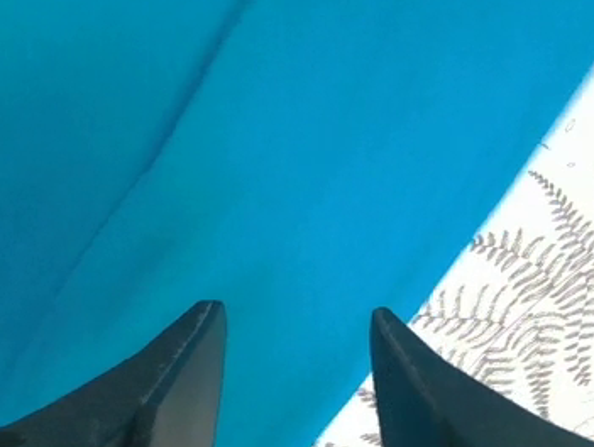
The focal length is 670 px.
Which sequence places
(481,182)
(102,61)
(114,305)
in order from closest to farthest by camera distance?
(102,61), (114,305), (481,182)

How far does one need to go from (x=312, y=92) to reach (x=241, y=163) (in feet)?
0.103

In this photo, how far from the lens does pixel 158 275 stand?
214mm

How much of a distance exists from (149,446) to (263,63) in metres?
0.147

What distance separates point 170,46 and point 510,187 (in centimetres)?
13.0

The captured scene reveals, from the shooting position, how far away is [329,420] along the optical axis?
25.1 cm

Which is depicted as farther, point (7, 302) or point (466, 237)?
point (466, 237)

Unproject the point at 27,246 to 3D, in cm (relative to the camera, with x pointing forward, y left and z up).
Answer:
(20.2, 8.2, -0.7)

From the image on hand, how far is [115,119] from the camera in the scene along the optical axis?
0.199 metres

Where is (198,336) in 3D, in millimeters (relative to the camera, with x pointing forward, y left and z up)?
(119, 18, -20)

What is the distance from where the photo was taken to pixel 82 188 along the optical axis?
20.2cm

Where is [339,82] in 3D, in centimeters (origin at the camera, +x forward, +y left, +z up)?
(21.0, -1.3, 4.4)

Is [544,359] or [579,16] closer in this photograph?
[579,16]

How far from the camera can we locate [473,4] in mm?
214

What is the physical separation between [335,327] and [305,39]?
0.099 m

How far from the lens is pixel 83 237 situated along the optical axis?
0.206m

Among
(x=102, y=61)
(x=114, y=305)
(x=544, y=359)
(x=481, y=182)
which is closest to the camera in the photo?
(x=102, y=61)

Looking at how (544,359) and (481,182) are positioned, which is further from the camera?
(544,359)

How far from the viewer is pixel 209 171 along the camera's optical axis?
20.9cm

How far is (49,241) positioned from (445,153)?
0.432 ft

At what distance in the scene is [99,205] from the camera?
0.205 meters

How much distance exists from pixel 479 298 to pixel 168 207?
0.403ft

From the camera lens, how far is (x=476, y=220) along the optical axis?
0.242 meters
